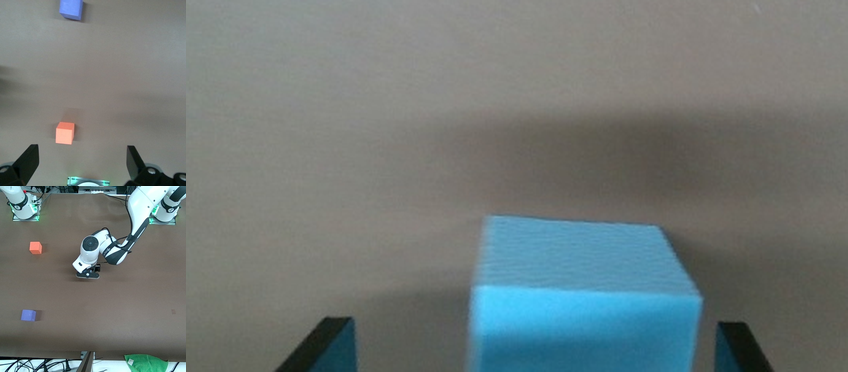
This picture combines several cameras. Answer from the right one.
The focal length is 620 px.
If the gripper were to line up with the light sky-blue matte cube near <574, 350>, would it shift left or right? Right!
